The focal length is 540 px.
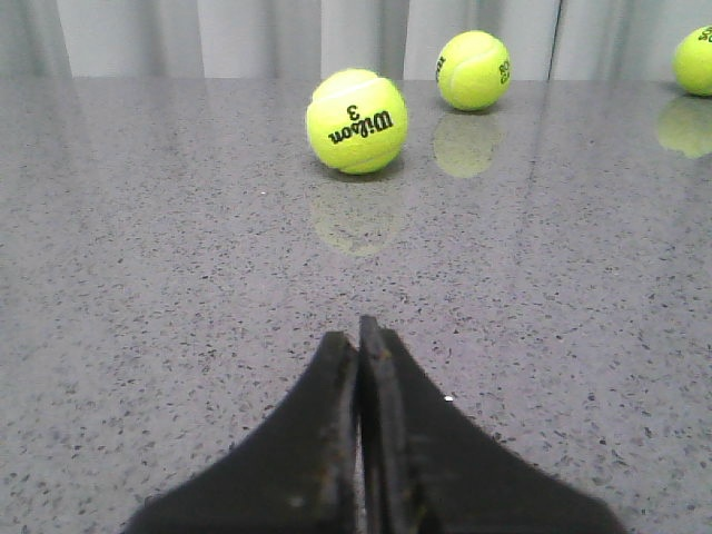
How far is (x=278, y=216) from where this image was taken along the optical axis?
1.047ft

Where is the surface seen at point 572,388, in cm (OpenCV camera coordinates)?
(7.7, 5.2, 19.6)

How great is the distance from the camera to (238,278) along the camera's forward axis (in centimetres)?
26.1

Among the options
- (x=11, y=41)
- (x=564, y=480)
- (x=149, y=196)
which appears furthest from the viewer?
(x=11, y=41)

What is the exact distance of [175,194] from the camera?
349 mm

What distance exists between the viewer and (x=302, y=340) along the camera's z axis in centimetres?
22.0

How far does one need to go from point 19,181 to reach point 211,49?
12.49 inches

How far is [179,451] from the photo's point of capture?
0.17 m

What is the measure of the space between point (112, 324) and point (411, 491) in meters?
0.20

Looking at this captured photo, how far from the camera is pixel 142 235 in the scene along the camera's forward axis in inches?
11.80

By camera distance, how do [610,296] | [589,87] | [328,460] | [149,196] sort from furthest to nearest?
[589,87]
[149,196]
[610,296]
[328,460]

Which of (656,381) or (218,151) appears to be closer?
(656,381)

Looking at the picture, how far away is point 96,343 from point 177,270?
0.186ft

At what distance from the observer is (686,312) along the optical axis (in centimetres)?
23.6

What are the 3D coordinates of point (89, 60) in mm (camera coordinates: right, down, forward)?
(-307, -208, 631)

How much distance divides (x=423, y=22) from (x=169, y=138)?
0.31m

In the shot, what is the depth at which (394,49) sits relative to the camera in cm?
62.3

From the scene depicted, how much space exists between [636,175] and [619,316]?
17.4 cm

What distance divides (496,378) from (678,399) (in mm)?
62

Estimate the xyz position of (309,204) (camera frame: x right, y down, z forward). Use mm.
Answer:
(-29, -23, 334)

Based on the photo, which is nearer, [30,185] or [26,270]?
[26,270]

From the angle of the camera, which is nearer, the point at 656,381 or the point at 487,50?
the point at 656,381

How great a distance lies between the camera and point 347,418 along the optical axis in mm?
86
